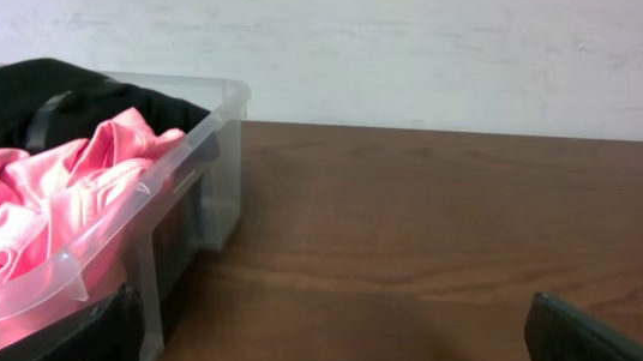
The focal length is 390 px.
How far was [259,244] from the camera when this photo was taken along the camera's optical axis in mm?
375

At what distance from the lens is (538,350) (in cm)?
8.8

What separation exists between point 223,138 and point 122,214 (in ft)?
0.430

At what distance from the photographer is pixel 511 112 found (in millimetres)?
594

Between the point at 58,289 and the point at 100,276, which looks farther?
the point at 100,276

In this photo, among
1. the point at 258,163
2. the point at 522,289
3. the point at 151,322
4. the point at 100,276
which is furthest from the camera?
the point at 258,163

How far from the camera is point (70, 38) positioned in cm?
60.3

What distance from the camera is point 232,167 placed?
355 mm

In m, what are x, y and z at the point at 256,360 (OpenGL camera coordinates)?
(-0.045, -0.125, -0.270)

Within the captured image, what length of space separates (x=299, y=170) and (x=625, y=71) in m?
0.499

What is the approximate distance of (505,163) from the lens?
0.519 meters

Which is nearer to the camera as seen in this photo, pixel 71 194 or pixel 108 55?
pixel 71 194

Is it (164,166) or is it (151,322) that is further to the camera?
(151,322)

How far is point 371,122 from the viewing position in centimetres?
62.3

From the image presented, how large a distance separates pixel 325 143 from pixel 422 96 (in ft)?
0.562

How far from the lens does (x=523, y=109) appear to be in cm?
59.0

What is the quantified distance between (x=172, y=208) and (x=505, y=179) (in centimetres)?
40.2

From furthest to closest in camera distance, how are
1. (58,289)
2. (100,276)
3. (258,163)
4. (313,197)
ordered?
1. (258,163)
2. (313,197)
3. (100,276)
4. (58,289)

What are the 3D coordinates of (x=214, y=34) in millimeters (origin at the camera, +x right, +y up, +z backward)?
(-158, 216, -578)

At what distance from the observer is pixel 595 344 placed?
0.226ft

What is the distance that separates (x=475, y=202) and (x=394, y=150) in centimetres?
14.7

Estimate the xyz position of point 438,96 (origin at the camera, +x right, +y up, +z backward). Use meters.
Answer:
(0.181, 0.129, -0.593)

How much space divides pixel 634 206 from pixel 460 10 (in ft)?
1.083
